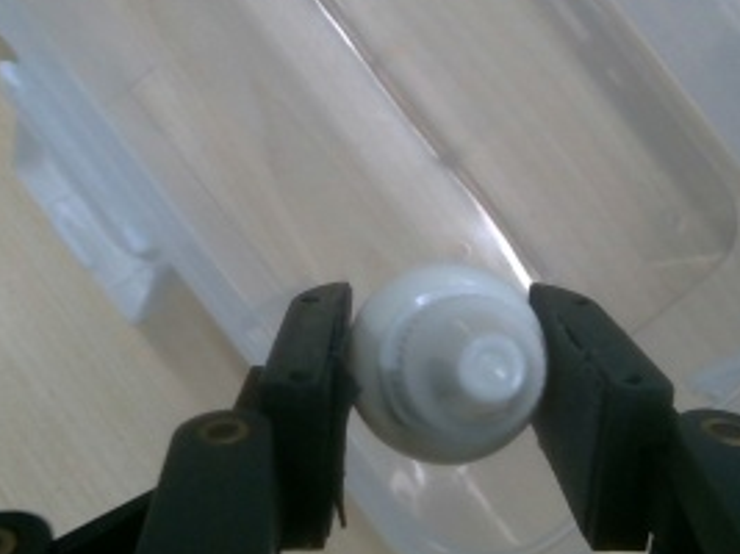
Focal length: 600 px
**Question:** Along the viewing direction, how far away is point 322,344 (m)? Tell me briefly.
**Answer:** Depth: 0.085m.

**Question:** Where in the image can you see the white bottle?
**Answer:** 447,364

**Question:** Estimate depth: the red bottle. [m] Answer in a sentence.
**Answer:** I can't find the red bottle in this picture.

